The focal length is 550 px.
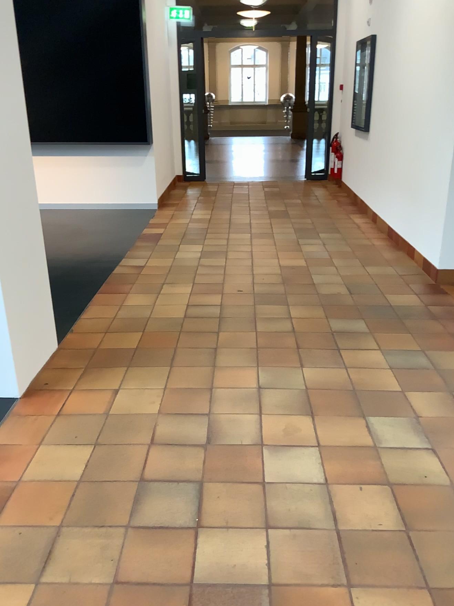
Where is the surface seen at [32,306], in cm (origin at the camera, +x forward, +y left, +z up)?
(302, 106, -2)

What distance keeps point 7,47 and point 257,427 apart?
2154 mm

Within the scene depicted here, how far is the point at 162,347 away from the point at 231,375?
1.86ft

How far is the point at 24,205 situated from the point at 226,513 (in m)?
1.79

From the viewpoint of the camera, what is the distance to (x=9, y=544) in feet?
6.44

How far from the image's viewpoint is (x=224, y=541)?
6.41 feet

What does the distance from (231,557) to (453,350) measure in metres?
2.10

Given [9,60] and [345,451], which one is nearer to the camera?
[345,451]

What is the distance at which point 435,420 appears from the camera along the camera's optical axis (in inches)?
104

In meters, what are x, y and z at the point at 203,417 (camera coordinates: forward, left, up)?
(2.70, 0.12, -0.56)

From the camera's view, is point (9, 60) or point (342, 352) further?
point (342, 352)

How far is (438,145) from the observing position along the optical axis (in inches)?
173

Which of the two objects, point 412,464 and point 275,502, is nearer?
point 275,502

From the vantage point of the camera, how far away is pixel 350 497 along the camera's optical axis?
7.07ft

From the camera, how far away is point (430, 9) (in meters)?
4.59

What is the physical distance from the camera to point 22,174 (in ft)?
8.99

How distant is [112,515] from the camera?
2077mm

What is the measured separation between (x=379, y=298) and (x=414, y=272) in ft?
2.42

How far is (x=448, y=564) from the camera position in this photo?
1.85 meters

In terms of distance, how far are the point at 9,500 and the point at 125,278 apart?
2703 mm

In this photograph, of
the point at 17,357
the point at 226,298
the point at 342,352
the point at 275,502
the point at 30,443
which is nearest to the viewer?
the point at 275,502

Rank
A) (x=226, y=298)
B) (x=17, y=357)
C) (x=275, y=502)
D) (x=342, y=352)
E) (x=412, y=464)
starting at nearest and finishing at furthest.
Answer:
(x=275, y=502)
(x=412, y=464)
(x=17, y=357)
(x=342, y=352)
(x=226, y=298)

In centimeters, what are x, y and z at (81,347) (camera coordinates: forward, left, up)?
(344, 91, -28)
